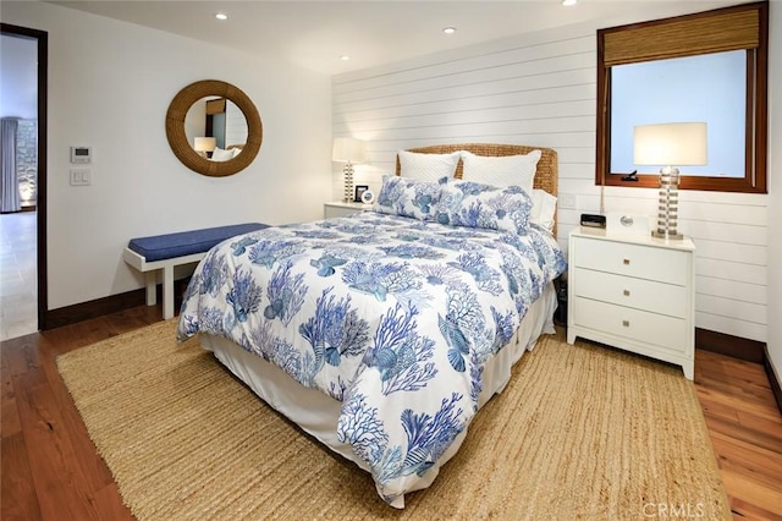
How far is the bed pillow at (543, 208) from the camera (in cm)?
310.7
